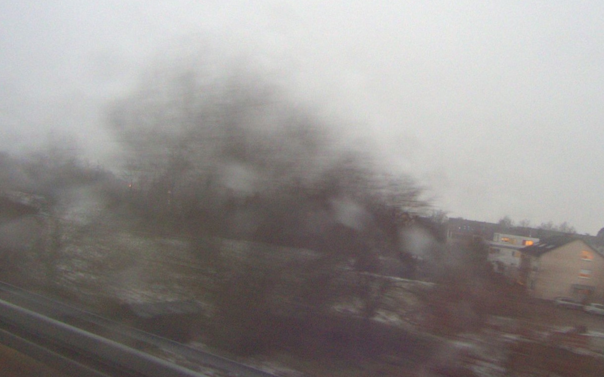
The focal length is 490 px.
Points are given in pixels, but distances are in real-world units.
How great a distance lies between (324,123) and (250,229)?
2705 millimetres

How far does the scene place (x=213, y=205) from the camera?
10.4m

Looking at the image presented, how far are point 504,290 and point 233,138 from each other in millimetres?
7154

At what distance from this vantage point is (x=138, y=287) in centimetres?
1172

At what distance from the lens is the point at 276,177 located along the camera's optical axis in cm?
1031

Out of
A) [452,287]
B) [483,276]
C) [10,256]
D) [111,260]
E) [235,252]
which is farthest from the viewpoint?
[10,256]

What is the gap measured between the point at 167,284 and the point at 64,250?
12.3 metres

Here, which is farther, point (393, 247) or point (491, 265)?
point (393, 247)

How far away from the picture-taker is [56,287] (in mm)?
16050

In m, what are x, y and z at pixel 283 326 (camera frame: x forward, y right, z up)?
(10.27, -0.39, -2.81)

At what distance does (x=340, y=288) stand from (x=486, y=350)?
4.05 metres

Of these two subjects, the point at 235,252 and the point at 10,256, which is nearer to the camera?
the point at 235,252

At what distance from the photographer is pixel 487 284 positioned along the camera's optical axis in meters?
12.1

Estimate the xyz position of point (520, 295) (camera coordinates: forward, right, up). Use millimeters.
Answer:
(11113, 5233, -2458)

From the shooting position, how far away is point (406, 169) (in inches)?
425

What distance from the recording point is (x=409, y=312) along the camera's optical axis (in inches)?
468

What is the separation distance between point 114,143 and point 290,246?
3.80 meters

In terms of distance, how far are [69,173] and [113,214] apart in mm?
15385

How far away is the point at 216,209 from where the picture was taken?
1069 centimetres

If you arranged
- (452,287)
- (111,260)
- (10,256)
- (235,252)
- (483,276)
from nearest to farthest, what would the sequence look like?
(111,260) < (483,276) < (452,287) < (235,252) < (10,256)

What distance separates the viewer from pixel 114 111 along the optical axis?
31.7 feet

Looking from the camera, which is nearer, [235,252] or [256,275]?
[256,275]

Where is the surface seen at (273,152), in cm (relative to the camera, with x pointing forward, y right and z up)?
(999, -54, 66)
